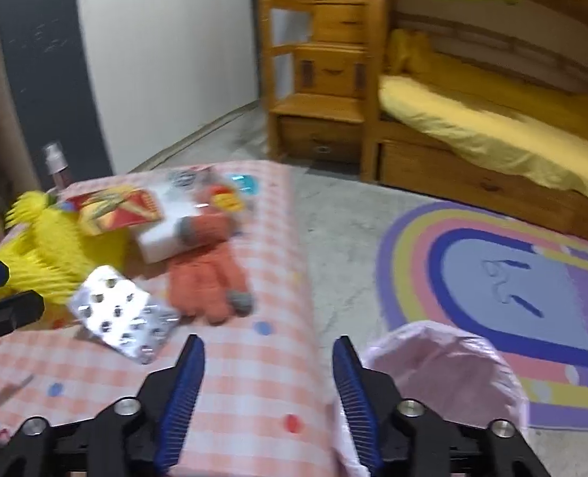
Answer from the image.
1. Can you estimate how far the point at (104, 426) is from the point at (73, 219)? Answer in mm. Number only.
291
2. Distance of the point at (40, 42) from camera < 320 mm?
No.
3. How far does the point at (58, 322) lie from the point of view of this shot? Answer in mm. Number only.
251
